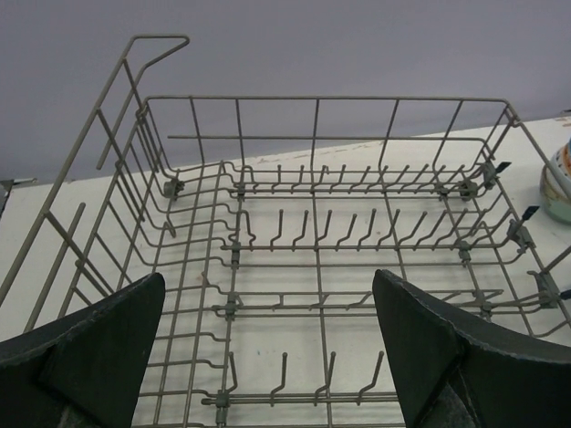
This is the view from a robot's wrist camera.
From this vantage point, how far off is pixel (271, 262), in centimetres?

49.4 cm

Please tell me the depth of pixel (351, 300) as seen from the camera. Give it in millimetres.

448 mm

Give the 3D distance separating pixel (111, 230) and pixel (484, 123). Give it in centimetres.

73.3 cm

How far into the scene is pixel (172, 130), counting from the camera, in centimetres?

58.4 cm

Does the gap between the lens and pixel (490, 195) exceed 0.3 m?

yes

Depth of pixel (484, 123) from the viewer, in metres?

0.729 m

